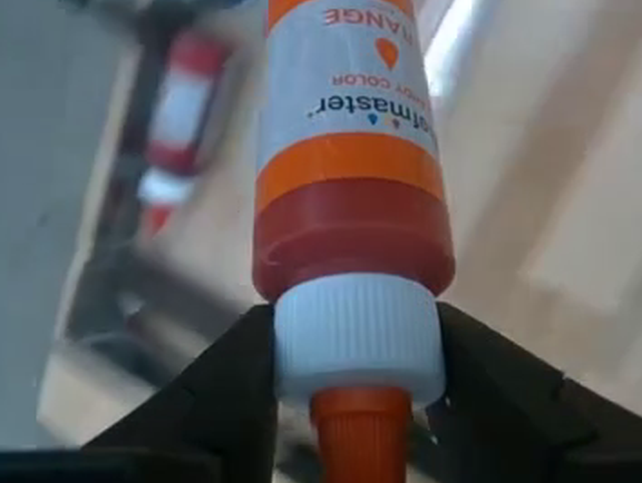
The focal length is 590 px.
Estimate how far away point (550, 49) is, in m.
0.273
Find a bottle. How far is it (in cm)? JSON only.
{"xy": [352, 226], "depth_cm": 9.1}
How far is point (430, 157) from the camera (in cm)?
10.6
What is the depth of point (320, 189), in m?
0.095
